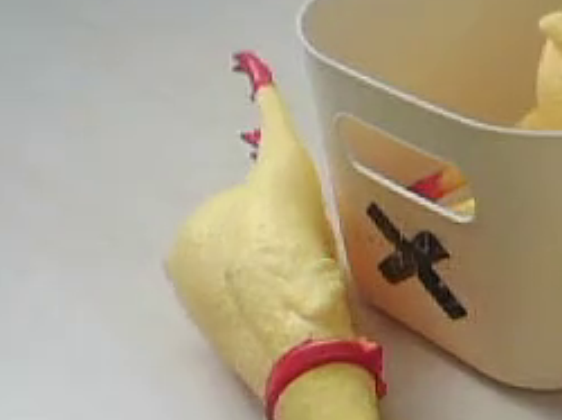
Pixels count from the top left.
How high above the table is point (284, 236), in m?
0.087
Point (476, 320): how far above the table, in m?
0.047
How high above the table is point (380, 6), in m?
0.135
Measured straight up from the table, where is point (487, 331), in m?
0.044
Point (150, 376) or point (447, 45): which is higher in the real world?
point (447, 45)
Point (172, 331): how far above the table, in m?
0.000
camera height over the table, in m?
0.359
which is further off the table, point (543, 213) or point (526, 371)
point (543, 213)
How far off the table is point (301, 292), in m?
0.083
